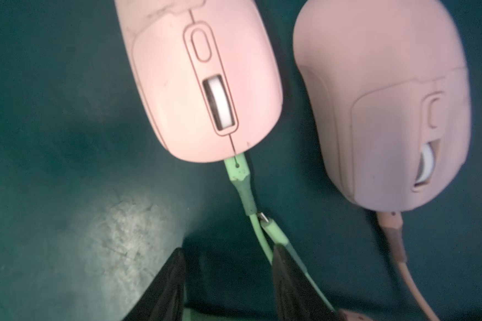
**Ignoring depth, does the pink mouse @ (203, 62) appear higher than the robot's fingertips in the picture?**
yes

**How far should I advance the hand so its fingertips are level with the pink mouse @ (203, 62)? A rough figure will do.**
2 centimeters

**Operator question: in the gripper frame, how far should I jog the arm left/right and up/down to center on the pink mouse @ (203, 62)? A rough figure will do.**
1 centimeter left, 9 centimeters up

